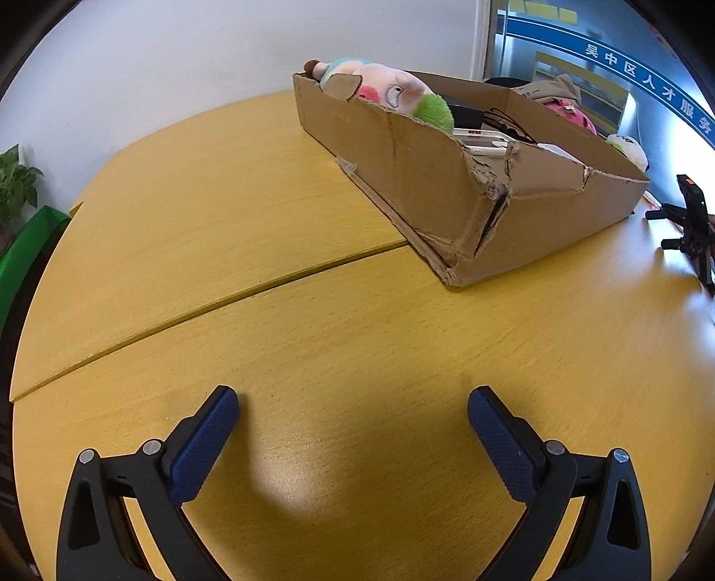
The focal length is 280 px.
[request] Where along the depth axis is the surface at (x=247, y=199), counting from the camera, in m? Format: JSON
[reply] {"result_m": 0.220}
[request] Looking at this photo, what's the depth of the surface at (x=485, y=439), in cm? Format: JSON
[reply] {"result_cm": 8.9}
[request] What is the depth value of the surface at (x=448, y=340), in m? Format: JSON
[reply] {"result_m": 0.138}
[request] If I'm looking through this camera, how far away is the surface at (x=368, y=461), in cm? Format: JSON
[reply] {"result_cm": 10.5}
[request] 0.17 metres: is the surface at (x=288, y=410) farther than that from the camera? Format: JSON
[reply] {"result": false}
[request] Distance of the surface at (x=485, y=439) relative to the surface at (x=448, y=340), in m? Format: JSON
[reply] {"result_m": 0.060}
